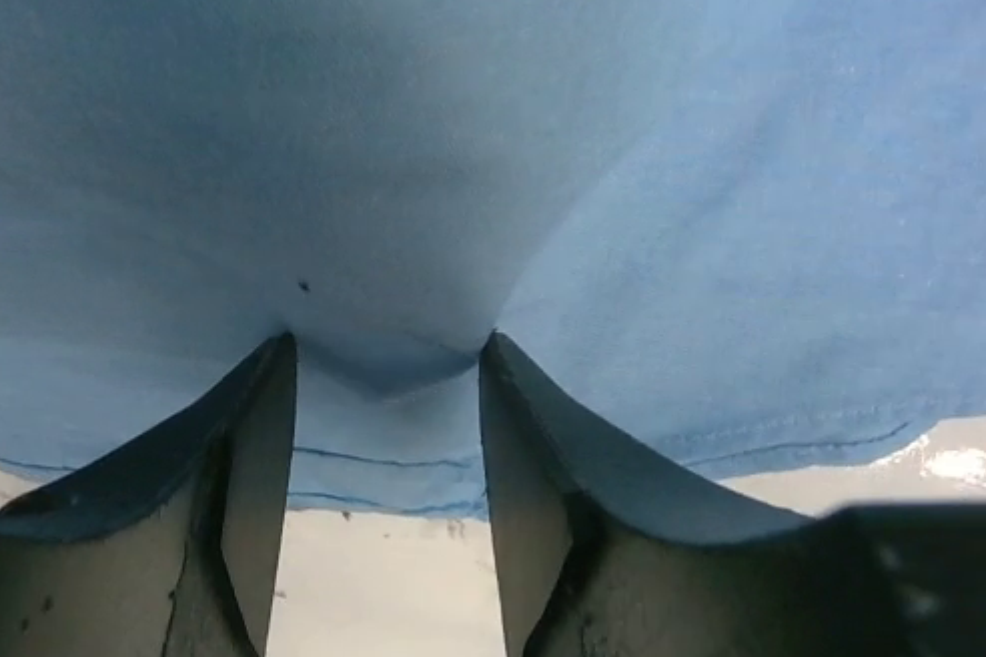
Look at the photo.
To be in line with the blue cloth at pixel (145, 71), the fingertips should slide 4 cm to the left.
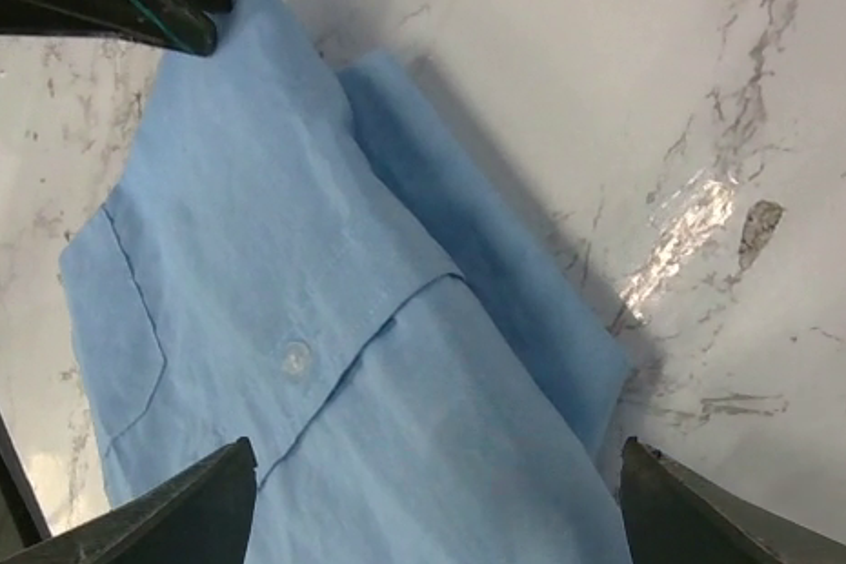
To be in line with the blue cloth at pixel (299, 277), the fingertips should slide 4 cm to the left.
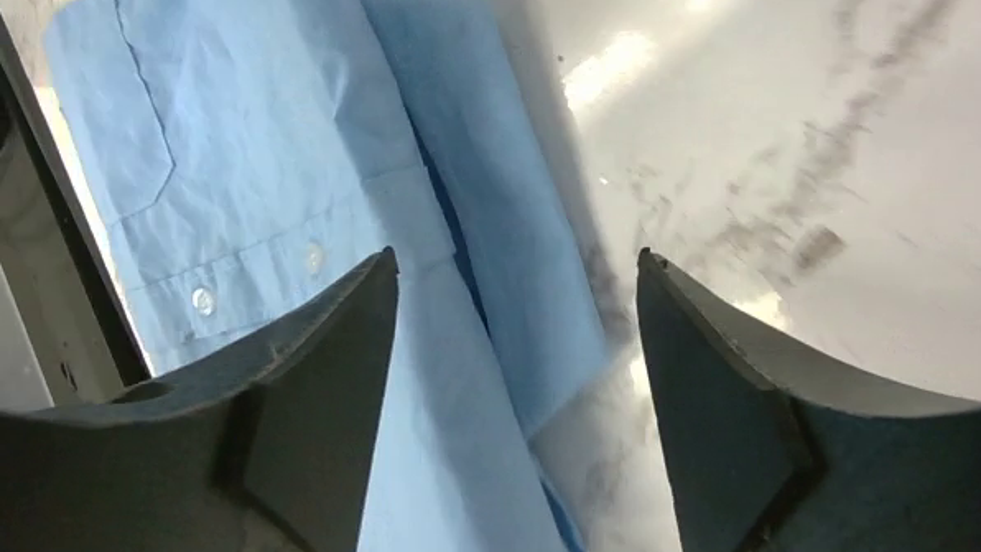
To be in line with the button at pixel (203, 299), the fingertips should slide 13 cm to the left.
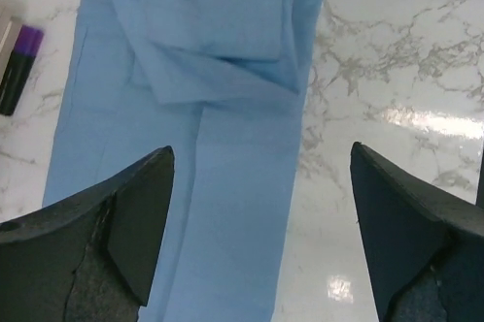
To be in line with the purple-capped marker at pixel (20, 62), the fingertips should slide 27 cm to the left.
